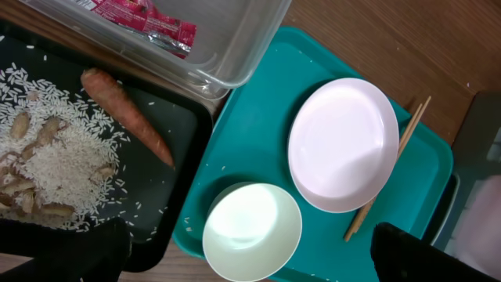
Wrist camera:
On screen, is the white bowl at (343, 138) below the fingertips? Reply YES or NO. NO.
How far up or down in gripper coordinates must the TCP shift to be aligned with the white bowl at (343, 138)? 8.5 centimeters down.
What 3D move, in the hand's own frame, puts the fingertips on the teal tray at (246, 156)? 0.6 centimeters left, then 8.7 centimeters down, then 21.2 centimeters forward.
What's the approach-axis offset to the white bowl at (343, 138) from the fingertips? 26.2 centimeters.
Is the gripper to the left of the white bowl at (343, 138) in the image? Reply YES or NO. YES.
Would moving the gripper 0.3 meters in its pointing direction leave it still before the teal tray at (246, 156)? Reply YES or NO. NO.
